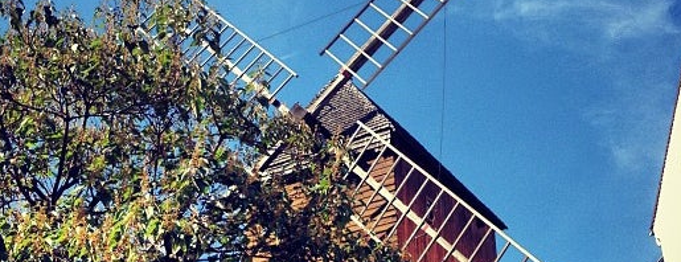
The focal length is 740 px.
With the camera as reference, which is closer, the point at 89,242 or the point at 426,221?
the point at 89,242

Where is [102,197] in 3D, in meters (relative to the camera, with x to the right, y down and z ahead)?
(-3.35, 0.94, 10.28)

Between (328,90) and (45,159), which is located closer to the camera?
(45,159)

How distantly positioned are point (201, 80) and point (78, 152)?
2.05 meters

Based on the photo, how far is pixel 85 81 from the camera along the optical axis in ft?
33.2

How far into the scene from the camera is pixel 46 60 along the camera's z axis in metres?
10.1

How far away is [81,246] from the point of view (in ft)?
29.3

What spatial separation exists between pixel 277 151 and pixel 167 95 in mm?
3005

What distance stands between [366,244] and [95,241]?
474 cm

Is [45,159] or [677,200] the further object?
[677,200]

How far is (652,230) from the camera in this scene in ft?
59.6

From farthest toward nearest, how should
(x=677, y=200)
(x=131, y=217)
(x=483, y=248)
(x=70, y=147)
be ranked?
(x=483, y=248) > (x=677, y=200) > (x=70, y=147) > (x=131, y=217)

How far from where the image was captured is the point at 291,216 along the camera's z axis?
11211 millimetres

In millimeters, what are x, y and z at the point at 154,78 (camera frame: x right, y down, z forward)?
(-2624, -735, 10316)

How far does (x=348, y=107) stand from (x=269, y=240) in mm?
6534

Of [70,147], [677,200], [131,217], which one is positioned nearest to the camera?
[131,217]

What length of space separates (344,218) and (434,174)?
7182 mm

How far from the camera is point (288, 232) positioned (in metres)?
11.3

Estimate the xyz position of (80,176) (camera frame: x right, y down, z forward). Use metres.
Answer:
(-3.72, 0.65, 10.45)

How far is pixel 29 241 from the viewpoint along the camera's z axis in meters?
8.95

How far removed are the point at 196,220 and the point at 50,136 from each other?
2526 mm

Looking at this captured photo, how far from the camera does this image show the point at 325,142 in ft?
42.6

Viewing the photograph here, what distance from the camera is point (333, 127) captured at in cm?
1724
